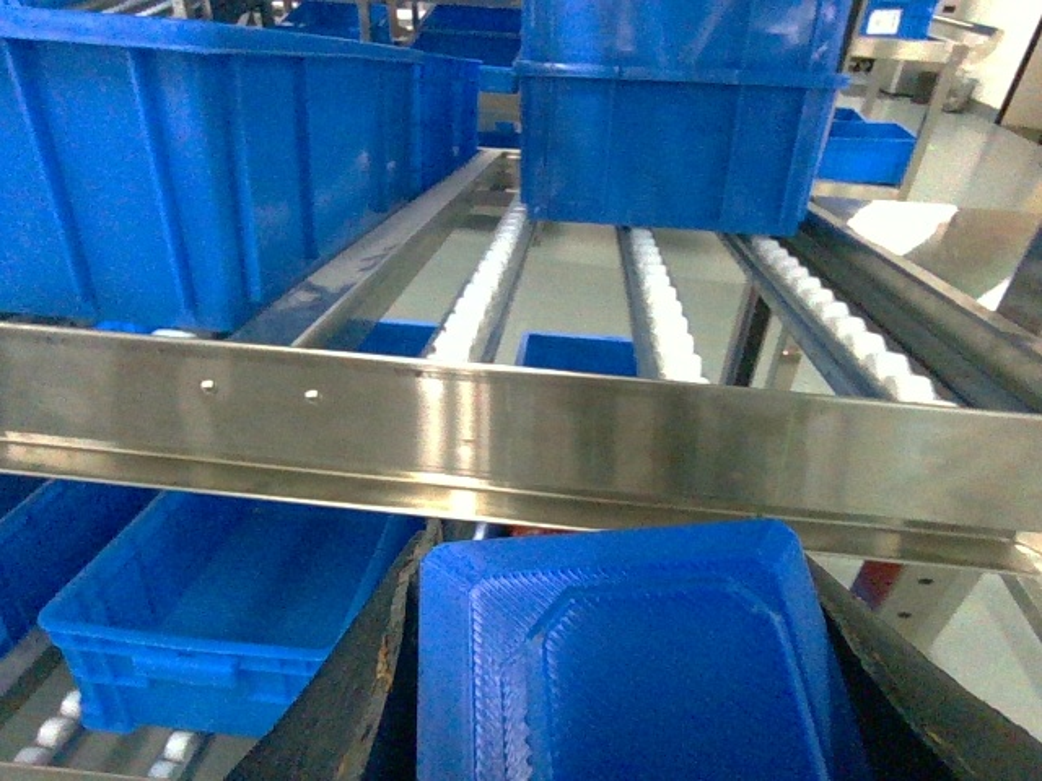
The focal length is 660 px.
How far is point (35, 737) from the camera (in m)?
0.731
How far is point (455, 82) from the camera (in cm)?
91.6
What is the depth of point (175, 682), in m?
0.676
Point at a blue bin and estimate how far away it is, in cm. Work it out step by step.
Pixel: (656, 651)
Endpoints: (420, 650), (831, 650)
Span in the image = 831 - 420 = 411 px
Physical span ~ 4.3 cm
Distance from the camera = focal length * physical span / span in the image = 660 * 4.3 / 411 = 6.9 cm
